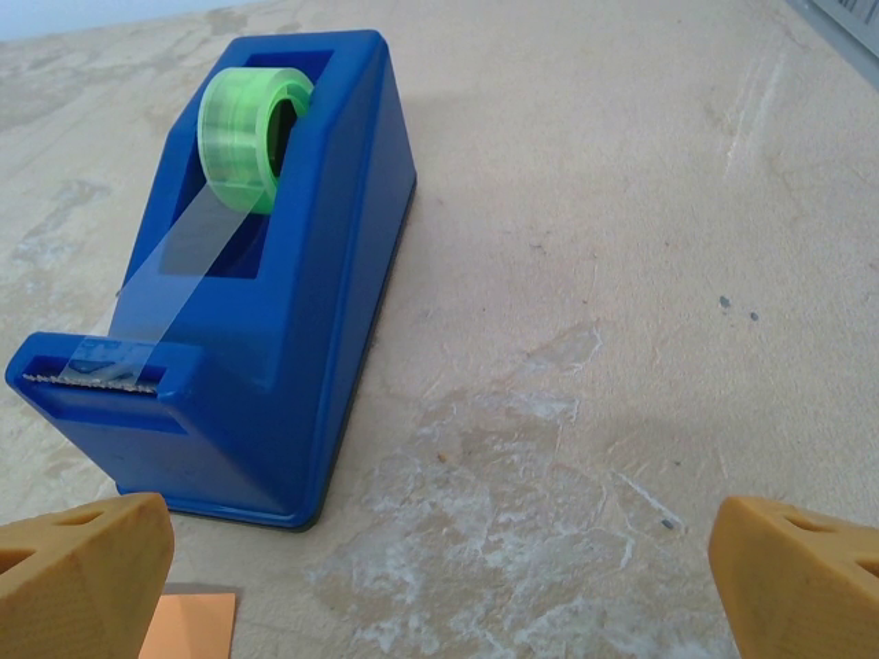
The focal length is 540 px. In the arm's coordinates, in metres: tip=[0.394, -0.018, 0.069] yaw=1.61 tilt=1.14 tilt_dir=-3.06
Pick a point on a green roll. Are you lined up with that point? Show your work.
Green roll: at (254, 137)
Spot straight below the gripper: (463, 594)
Gap right in the picture ≈ -0.047 m
Gap up in the picture ≈ 0.094 m
Picture right, in the arm's axes = (cos(yaw), sin(yaw)) = (cos(1.61), sin(1.61)) = (-0.039, 0.999)
Picture up, in the arm's axes = (-sin(yaw), cos(yaw)) = (-0.999, -0.039)
Move = gap right × picture right + gap up × picture up = -0.047 × (-0.039, 0.999) + 0.094 × (-0.999, -0.039) = (-0.092, -0.051) m
Target = tip + move = (0.394, -0.018) + (-0.092, -0.051) = (0.302, -0.069) m
Distance to move = √((-0.092)² + (-0.051)²) = 0.105 m
Lined up (within 0.02 m)? 0.105 ≥ 0.02, so no
